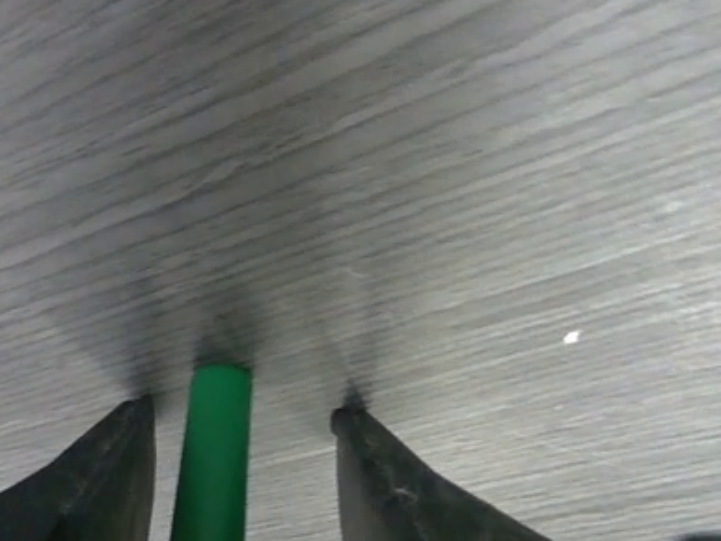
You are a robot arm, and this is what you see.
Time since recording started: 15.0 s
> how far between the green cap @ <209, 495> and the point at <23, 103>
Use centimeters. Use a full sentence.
Going straight from the green cap @ <209, 495> to the point at <23, 103> covers 6.6 cm.
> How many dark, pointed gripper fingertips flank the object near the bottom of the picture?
There are two dark gripper fingertips.
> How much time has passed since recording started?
15.0 s
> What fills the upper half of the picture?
A grey wood-grain surface
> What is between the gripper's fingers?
A green cylindrical object
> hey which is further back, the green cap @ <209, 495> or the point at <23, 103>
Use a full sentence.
As for the green cap @ <209, 495> and the point at <23, 103>, the farther away is the green cap @ <209, 495>.
